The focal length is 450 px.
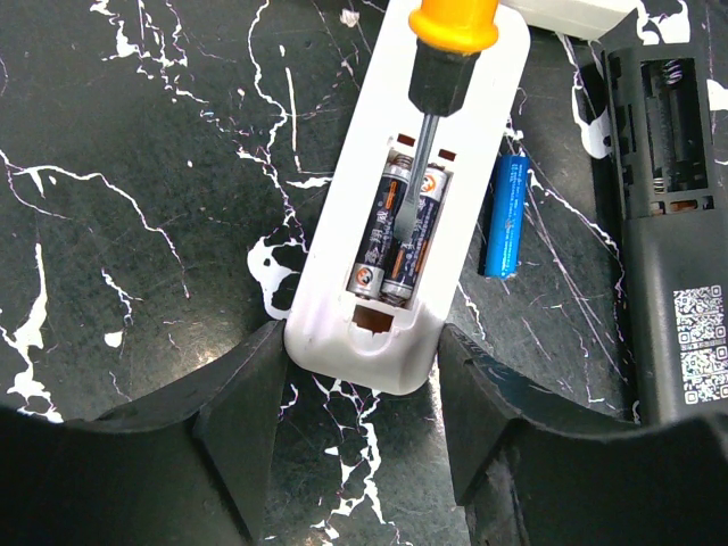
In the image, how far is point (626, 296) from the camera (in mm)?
167

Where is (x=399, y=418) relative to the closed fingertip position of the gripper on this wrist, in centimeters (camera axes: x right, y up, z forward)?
(1.4, -3.1, 0.9)

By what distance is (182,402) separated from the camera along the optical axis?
80 millimetres

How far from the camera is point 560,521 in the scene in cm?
6.1

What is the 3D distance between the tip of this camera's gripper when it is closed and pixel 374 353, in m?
0.013

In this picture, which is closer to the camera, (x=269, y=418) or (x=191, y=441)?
(x=191, y=441)

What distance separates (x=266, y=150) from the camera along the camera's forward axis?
15.1cm

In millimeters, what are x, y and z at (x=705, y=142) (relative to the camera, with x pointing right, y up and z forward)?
(121, 48, 156)

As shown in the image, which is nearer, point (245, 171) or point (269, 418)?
point (269, 418)

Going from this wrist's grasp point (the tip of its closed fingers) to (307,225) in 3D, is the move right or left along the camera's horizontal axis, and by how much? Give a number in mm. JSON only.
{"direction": "left", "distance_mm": 18}

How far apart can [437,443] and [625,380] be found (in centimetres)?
7.6

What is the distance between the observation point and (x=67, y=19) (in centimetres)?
14.4

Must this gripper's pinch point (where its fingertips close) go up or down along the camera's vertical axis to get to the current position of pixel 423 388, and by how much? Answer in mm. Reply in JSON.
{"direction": "down", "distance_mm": 21}

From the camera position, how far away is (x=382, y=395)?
15.7 centimetres

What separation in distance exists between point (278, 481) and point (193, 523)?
3.43 inches

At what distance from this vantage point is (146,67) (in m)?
0.147

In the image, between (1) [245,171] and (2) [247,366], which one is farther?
(1) [245,171]

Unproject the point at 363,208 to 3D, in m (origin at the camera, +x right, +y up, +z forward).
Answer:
(-0.001, 0.021, 0.137)

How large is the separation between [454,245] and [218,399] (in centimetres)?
8.5

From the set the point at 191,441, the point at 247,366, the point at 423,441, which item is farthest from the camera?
the point at 423,441

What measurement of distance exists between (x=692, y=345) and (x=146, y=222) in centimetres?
19.3

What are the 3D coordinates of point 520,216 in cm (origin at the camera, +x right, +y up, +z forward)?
(5.3, 2.1, 15.3)

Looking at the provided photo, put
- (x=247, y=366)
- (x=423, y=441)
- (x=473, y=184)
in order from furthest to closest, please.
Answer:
1. (x=423, y=441)
2. (x=473, y=184)
3. (x=247, y=366)

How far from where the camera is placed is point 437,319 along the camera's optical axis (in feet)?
0.457

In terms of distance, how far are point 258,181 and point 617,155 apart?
128 mm

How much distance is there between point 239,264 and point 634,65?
0.155 metres

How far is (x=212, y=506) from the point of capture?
77mm
